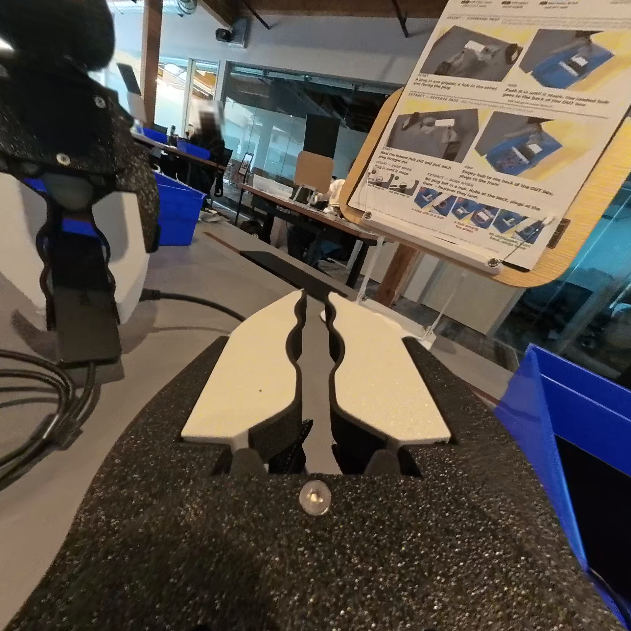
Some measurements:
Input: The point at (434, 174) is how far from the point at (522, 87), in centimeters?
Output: 14.9
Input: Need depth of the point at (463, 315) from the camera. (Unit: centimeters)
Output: 348.9
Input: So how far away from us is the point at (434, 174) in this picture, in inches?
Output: 15.7
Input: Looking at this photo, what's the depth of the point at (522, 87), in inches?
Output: 14.3
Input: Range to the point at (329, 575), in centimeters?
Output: 4.0
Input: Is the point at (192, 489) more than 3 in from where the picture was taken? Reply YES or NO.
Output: NO
